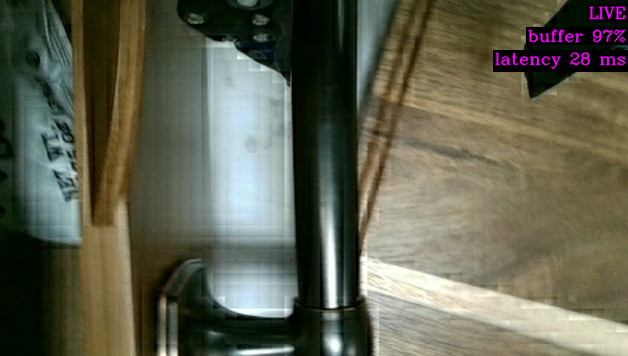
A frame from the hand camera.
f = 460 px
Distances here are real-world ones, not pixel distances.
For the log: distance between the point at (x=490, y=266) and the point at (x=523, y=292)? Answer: 20 millimetres
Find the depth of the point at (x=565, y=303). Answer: 215 millimetres
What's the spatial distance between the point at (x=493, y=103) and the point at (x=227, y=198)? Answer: 132 millimetres
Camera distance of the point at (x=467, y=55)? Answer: 211 millimetres
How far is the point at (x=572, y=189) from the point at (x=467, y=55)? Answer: 79 millimetres
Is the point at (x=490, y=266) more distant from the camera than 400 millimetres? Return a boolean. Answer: false
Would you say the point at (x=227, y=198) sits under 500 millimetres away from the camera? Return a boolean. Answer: true
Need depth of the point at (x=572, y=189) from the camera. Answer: 214 millimetres
